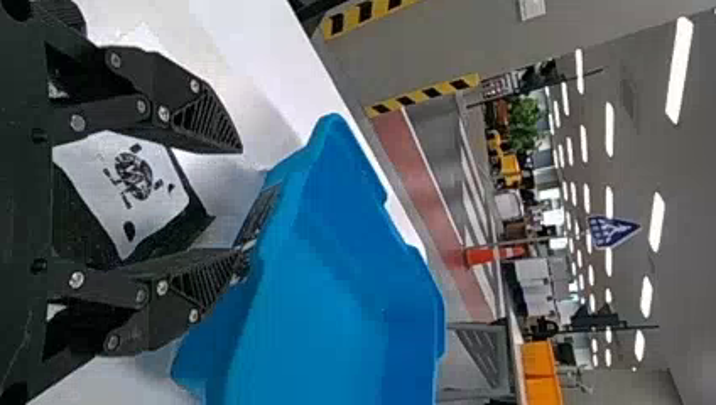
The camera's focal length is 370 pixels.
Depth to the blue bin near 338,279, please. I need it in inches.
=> 16.1
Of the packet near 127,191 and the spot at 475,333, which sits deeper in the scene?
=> spot at 475,333
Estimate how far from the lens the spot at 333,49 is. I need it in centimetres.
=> 232.3
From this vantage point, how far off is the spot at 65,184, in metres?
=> 0.185
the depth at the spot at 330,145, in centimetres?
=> 31.5
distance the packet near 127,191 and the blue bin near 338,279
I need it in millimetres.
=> 244
